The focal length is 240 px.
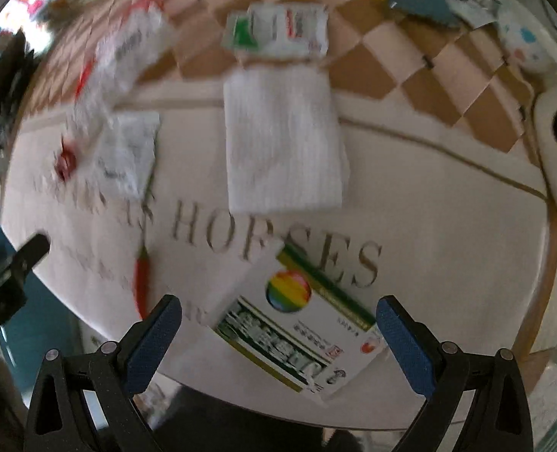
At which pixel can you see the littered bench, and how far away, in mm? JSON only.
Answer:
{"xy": [452, 238], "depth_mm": 131}

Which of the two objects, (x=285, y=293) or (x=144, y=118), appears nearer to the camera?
(x=285, y=293)

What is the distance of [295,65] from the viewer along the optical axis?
143 millimetres

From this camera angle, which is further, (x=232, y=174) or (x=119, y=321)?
(x=119, y=321)

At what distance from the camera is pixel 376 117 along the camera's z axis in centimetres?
13.7

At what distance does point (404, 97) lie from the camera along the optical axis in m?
0.134

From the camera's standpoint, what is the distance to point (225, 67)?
0.502ft

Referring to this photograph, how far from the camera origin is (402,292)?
0.137m

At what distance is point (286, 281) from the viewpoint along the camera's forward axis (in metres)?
0.143

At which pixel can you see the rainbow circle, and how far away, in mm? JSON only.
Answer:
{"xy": [289, 290], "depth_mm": 143}

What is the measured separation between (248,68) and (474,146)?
0.180 metres

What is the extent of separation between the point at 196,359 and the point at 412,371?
157mm

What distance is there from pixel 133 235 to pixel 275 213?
0.387ft

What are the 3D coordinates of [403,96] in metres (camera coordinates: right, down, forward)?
(0.089, -0.093, 0.134)

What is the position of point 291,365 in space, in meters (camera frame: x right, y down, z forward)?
(0.009, 0.097, 0.145)

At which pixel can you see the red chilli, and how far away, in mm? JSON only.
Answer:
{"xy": [141, 276], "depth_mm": 166}

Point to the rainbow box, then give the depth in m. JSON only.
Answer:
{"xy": [299, 317], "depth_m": 0.142}

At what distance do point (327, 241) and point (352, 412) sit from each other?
0.144m

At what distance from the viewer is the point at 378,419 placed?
0.137 meters

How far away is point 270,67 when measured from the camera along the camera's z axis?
0.478 feet
